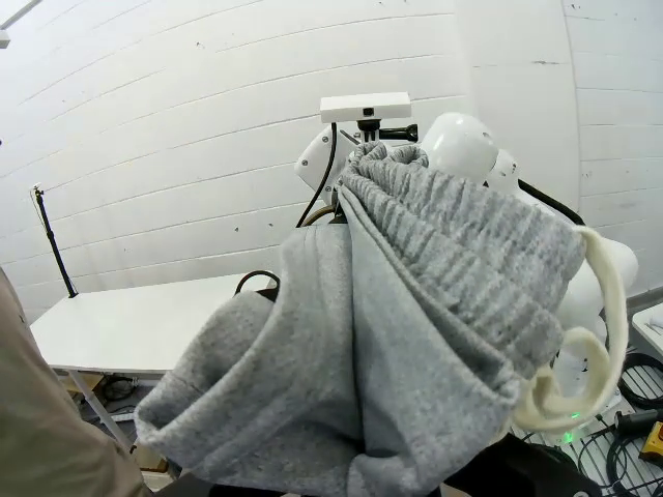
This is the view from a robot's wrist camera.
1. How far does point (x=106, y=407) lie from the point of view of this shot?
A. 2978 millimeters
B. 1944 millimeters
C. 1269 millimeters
B.
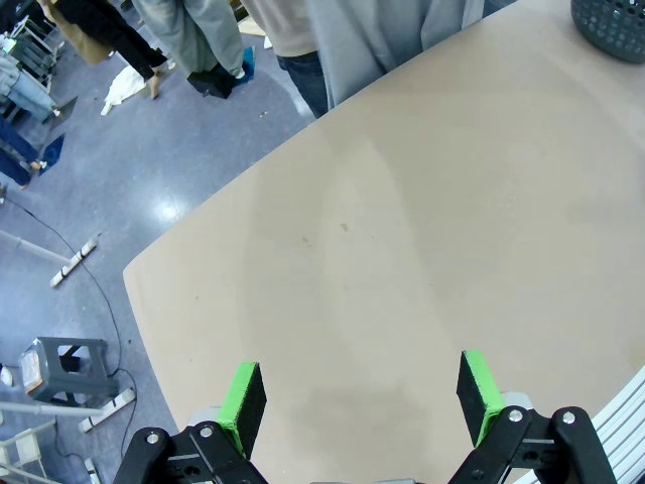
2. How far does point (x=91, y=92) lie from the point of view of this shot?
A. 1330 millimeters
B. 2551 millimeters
B.
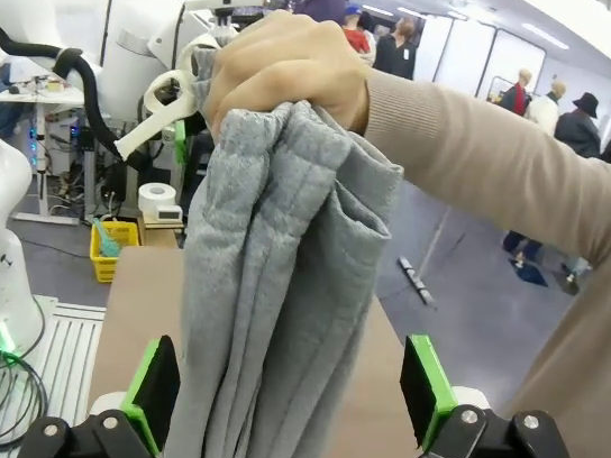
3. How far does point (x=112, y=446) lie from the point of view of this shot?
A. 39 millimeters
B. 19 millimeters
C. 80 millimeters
C.
